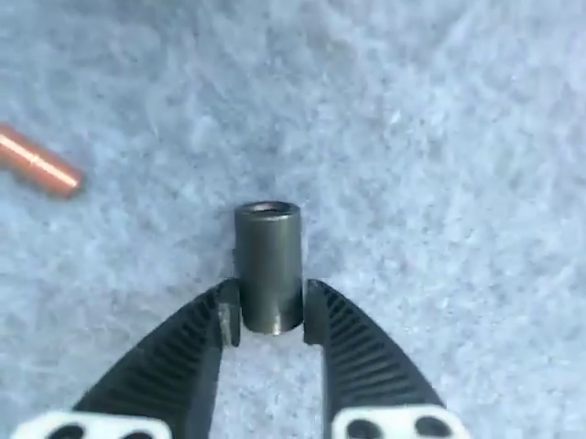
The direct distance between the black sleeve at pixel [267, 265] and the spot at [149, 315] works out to 50 mm.
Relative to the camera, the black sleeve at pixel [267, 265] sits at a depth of 108 mm.
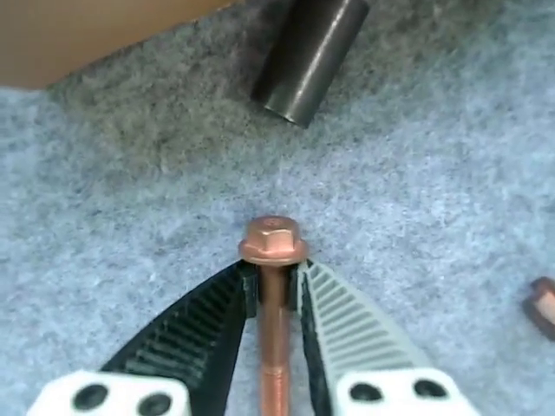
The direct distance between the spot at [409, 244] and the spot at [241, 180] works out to 53 mm.
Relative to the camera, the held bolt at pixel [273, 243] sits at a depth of 109 mm.
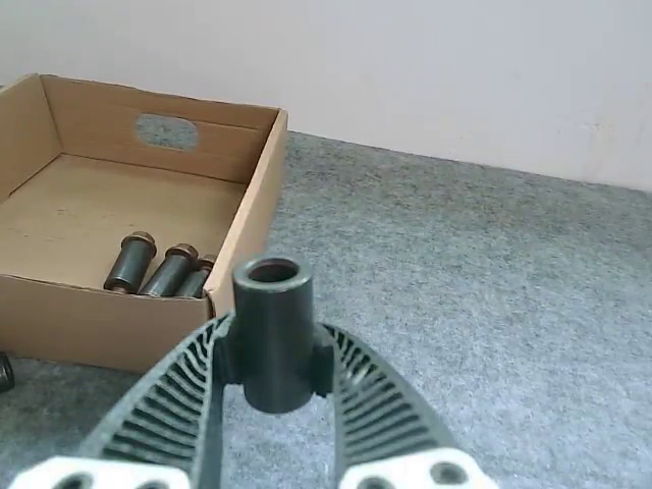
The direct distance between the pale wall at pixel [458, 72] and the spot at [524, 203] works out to 126 mm.
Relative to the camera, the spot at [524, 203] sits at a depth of 392 mm.
